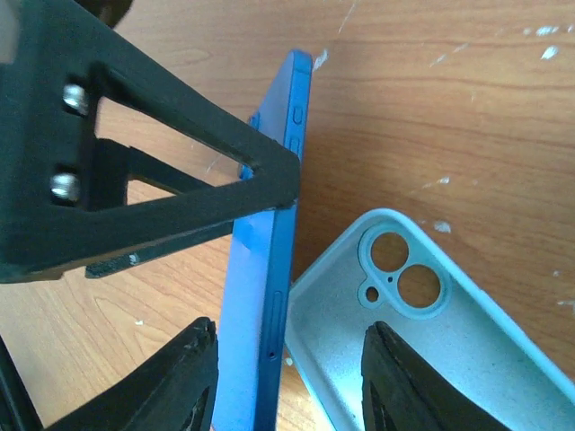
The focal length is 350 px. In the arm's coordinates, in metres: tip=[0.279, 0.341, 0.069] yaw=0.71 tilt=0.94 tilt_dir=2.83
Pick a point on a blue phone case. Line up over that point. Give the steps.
Blue phone case: at (258, 280)
Spot straight below the gripper: (379, 326)
Gap right in the image ≈ -0.020 m
Gap up in the image ≈ 0.016 m
Image right, in the arm's axes = (cos(yaw), sin(yaw)) = (cos(0.71), sin(0.71)) = (0.758, 0.652)
Image up, in the arm's axes = (-sin(yaw), cos(yaw)) = (-0.652, 0.758)
Move = gap right * image right + gap up * image up = -0.020 * (0.758, 0.652) + 0.016 * (-0.652, 0.758) = (-0.026, -0.001) m
Goal = tip + move = (0.279, 0.341) + (-0.026, -0.001) = (0.253, 0.340) m
Length of the move = sqrt((-0.026)^2 + (-0.001)^2) = 0.026 m
Lined up already (within 0.02 m)? 0.026 >= 0.02, so no
